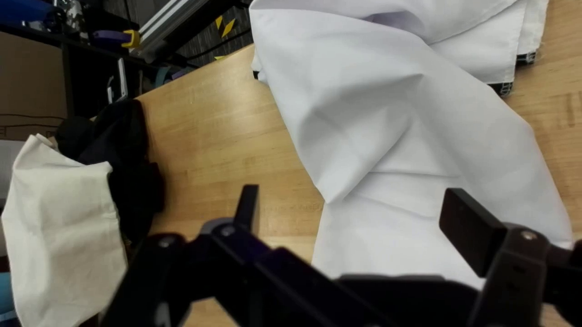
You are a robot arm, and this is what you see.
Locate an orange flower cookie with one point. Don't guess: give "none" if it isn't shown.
none
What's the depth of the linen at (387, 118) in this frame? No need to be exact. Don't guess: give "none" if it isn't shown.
305 mm
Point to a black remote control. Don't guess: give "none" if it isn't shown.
none
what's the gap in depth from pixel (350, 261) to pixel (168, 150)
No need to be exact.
209 mm
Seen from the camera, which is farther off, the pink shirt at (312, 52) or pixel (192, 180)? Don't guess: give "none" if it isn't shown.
none
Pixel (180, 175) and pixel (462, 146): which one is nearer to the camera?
pixel (462, 146)
